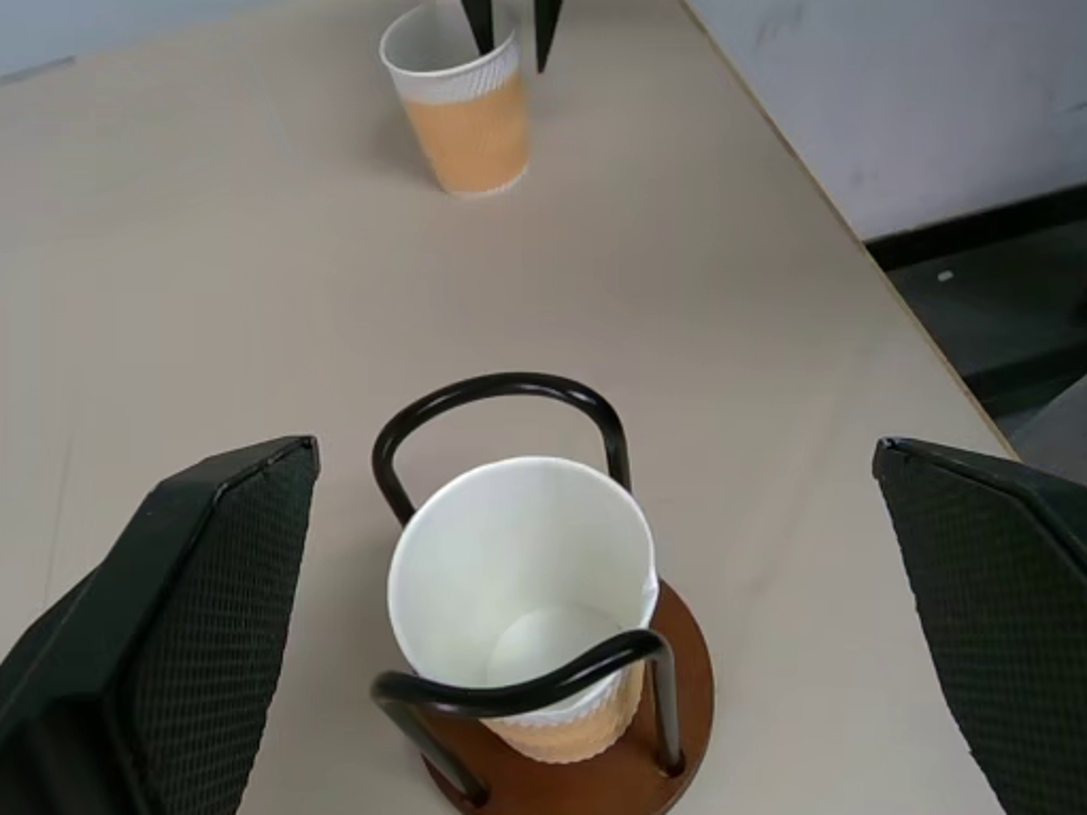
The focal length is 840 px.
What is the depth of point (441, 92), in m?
0.404
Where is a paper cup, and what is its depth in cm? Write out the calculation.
Location: (464, 103)
Opposite edges: (402, 102), (521, 91)
Size in pixels = sqrt((521 - 402)^2 + (102 - 91)^2) = 120 px
True size ≈ 5.9 cm
Distance = focal length * true size / size in pixels = 840 * 5.9 / 120 = 41.3 cm
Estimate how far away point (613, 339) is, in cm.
37.2
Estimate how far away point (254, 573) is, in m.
0.082
